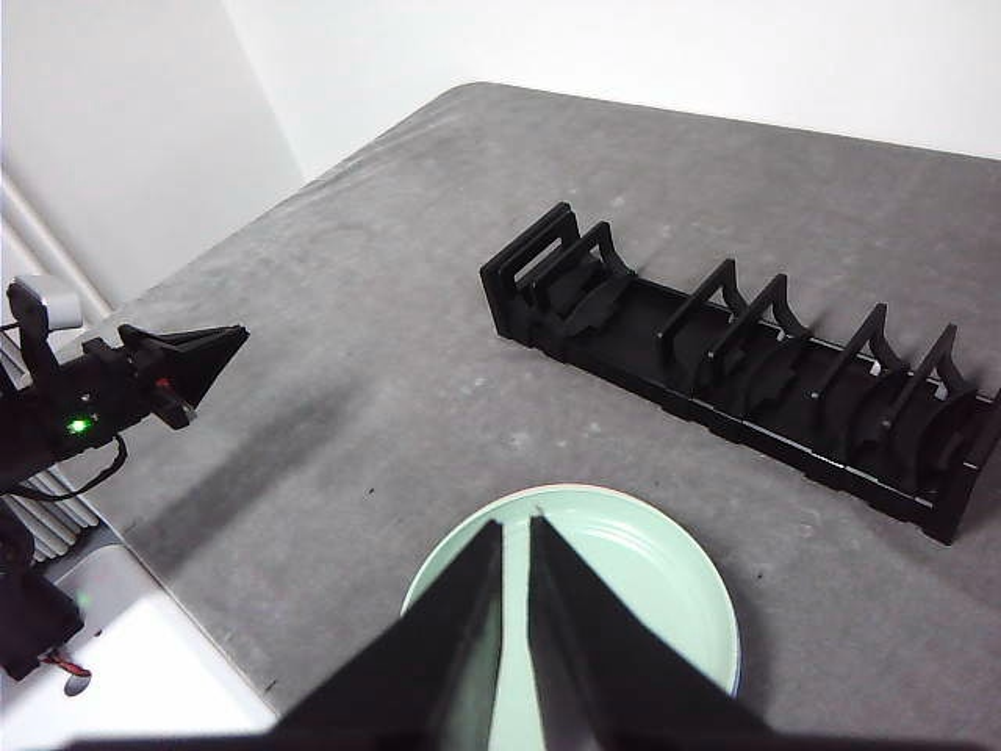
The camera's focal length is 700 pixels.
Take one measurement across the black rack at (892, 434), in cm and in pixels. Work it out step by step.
Real size ≈ 12.6 cm
Edge pixels: (707, 426), (777, 276)
Size in pixels = √((777 - 707)² + (426 - 276)²) = 166 px
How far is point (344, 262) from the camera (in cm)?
82.4
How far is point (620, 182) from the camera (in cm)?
81.8
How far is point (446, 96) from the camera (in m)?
1.095
